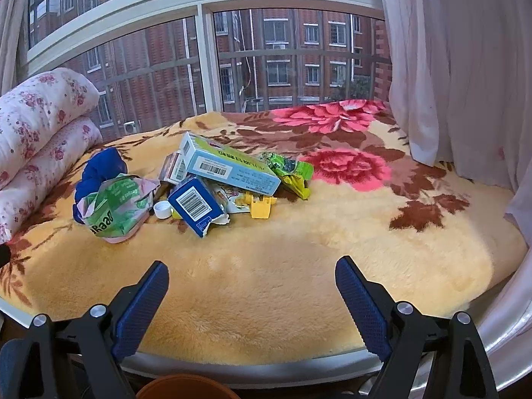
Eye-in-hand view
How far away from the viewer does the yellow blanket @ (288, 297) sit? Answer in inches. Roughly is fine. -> 8 in.
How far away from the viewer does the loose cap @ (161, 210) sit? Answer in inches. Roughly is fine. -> 14 in.
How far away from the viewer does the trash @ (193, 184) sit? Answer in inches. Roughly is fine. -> 11 in.
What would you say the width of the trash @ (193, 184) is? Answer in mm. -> 64 mm.
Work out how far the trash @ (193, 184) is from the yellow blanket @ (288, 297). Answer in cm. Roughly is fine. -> 17 cm.
